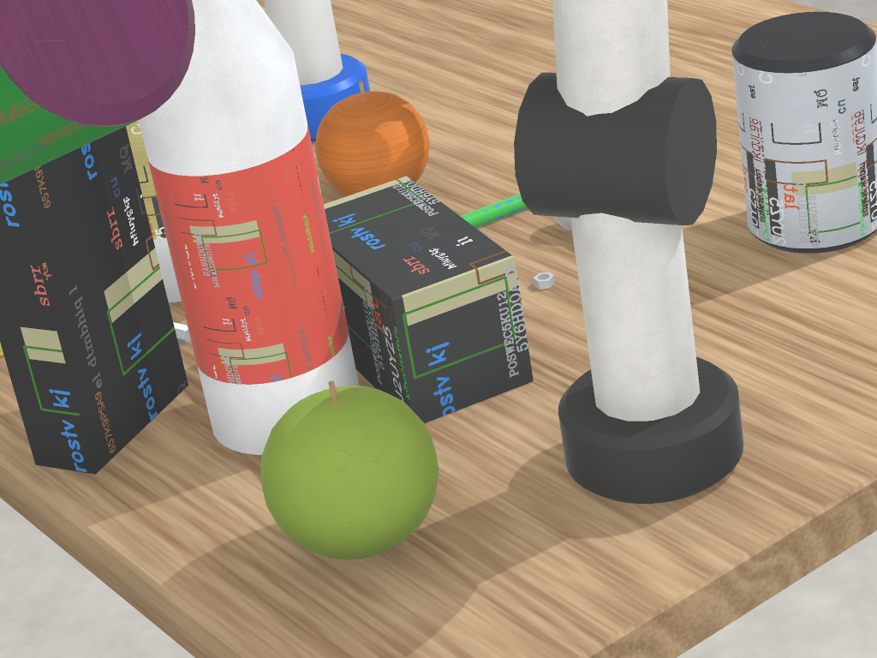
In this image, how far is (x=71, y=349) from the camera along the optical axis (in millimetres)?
1011

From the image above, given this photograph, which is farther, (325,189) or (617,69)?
(325,189)

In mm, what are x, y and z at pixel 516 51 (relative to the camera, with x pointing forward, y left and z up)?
(1443, -53, 188)

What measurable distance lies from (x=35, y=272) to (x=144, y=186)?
0.179 meters

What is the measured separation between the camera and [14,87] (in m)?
0.463

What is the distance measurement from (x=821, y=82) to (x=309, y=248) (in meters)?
0.280

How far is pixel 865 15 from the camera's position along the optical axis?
12.884 feet

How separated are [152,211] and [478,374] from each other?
0.233 metres

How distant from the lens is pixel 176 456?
104.3cm

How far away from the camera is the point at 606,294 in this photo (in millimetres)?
912

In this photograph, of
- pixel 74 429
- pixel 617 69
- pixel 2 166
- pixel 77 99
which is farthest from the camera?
pixel 74 429

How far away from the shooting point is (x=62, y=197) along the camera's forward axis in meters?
0.994

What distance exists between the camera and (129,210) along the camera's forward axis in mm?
1042

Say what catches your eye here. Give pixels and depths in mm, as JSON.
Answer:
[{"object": "box", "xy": [426, 300], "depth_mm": 1007}, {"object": "can", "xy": [808, 130], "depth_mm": 1087}]

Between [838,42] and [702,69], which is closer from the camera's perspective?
[838,42]

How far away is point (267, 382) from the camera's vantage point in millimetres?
1010

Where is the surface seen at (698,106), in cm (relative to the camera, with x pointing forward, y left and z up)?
(88.9, -10.9, 9.3)

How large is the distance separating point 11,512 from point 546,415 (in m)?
1.944
